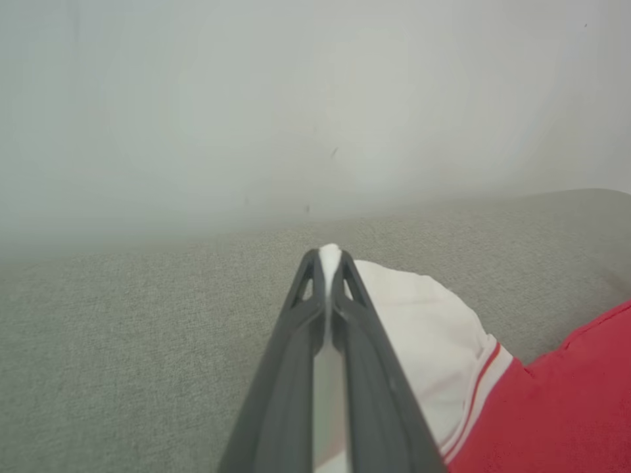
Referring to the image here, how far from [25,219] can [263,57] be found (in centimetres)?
31.2

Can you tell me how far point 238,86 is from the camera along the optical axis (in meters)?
0.327

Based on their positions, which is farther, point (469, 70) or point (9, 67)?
point (469, 70)

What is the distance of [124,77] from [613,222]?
0.639 m

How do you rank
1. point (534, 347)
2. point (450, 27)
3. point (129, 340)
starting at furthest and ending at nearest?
point (450, 27)
point (534, 347)
point (129, 340)

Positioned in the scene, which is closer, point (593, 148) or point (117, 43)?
point (117, 43)

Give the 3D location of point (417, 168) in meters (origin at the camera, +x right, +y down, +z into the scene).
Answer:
(0.154, -0.104, 0.482)

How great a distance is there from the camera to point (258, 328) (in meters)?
0.204

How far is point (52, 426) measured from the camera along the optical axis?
5.62 inches

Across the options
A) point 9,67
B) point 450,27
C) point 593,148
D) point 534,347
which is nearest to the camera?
point 534,347

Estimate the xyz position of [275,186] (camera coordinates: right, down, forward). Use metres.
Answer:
(-0.053, -0.067, 0.418)

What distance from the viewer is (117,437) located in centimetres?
14.4

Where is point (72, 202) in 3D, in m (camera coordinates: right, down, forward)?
(-0.268, -0.038, 0.341)

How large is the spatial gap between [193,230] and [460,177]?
423 millimetres

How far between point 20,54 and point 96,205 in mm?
157

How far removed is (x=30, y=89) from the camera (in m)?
0.268

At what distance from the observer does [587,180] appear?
2.185 ft

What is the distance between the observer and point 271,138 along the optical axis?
1.231 ft

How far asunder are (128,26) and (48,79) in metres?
0.087

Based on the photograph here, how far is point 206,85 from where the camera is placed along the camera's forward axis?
12.47 inches

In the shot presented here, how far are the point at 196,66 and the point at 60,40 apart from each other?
11.3cm

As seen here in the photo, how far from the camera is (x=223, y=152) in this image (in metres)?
0.366
